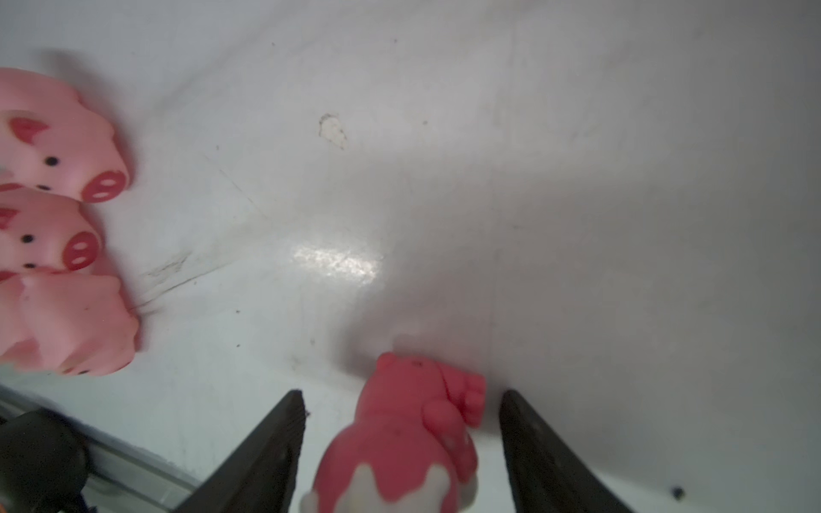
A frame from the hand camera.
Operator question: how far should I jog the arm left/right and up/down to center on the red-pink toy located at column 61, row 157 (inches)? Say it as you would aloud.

Left by four inches, up by three inches

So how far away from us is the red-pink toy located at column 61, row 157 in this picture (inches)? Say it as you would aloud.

Four inches

